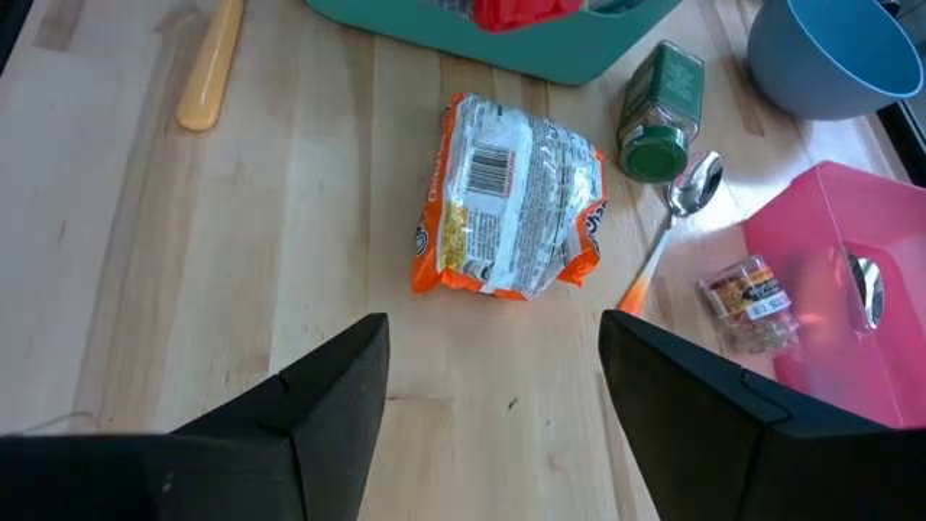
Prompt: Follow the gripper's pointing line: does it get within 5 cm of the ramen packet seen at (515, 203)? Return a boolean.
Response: True

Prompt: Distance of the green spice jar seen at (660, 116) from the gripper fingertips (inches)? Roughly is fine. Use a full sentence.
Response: The Euclidean distance from the gripper fingertips to the green spice jar seen at (660, 116) is 11 in.

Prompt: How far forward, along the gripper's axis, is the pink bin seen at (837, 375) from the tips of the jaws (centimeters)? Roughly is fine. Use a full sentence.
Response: The forward offset of the pink bin seen at (837, 375) from the gripper's fingertips along the gripper's pointing direction is 14 cm.

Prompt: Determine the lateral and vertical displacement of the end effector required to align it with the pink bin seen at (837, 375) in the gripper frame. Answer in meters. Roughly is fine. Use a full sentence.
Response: To line the gripper up with the pink bin seen at (837, 375) in its own frame, it should move 0.21 m to the right and 0.11 m down.

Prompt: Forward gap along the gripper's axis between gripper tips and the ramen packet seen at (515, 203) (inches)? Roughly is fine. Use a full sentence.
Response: The approach depth from the fingertips to the ramen packet seen at (515, 203) is about 6 in.

